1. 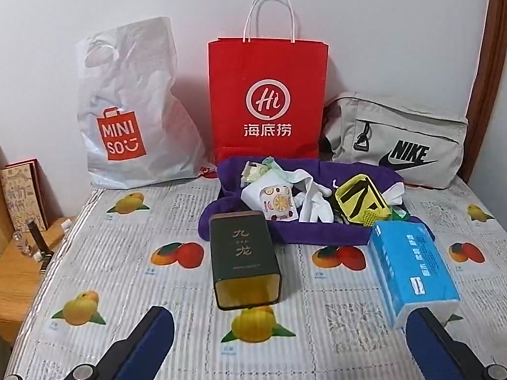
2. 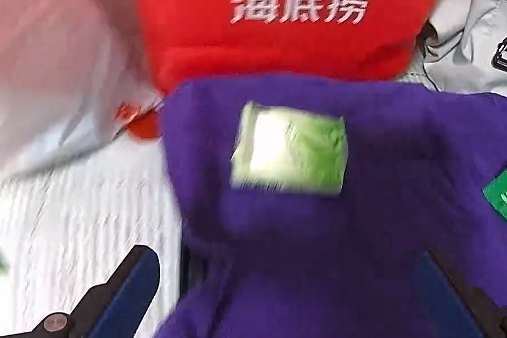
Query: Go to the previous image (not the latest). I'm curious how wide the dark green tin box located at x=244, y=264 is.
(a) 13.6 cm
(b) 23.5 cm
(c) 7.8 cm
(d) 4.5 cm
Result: c
